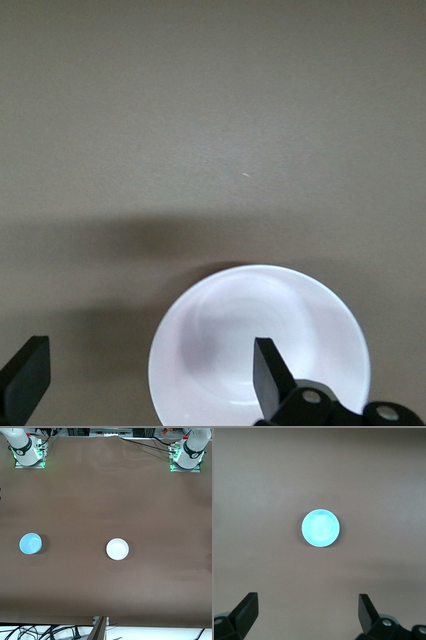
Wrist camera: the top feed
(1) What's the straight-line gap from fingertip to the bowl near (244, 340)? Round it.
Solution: 0.09 m
